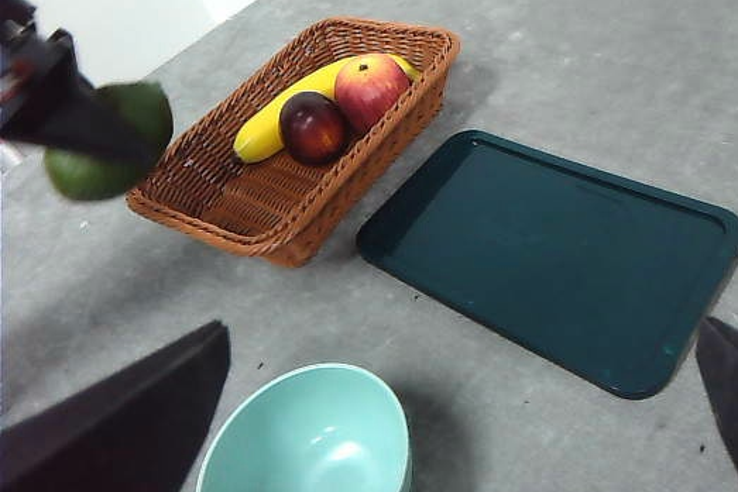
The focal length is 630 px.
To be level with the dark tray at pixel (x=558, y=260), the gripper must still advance 31.7 centimetres.
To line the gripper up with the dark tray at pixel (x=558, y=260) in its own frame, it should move 7.1 centimetres to the right and 15.0 centimetres down.
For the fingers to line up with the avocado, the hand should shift 23.5 centimetres to the left.
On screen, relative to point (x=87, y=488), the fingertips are higher.
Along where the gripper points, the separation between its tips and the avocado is 27.6 centimetres.
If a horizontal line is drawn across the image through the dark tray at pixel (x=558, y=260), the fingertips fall below it.
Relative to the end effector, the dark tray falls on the right.
